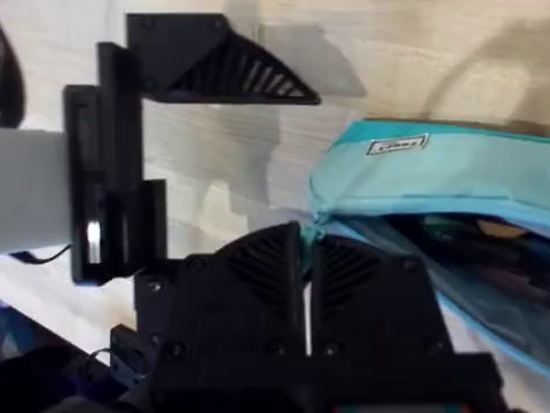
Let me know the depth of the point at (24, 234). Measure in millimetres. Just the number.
194
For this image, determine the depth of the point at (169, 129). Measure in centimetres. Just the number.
38.5
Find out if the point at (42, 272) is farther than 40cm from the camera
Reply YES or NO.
YES
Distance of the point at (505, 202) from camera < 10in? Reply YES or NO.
YES
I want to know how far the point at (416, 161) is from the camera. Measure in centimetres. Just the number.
21.0
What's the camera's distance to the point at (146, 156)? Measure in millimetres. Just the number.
407
